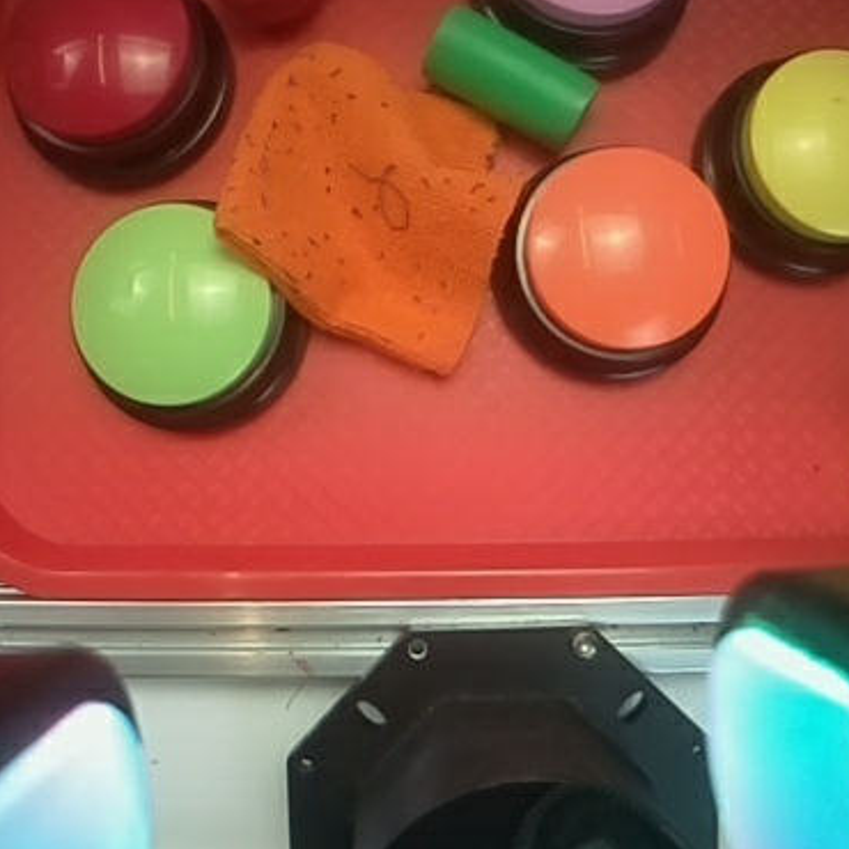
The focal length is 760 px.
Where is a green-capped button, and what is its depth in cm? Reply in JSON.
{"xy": [175, 308], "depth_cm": 25.2}
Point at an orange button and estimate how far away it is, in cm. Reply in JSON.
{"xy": [627, 251], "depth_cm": 25.6}
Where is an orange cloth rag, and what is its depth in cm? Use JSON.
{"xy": [388, 203], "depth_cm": 26.2}
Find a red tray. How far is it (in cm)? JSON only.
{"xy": [427, 517], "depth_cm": 28.7}
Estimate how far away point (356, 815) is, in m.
0.25
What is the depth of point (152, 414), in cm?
26.8
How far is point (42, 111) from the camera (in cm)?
26.1
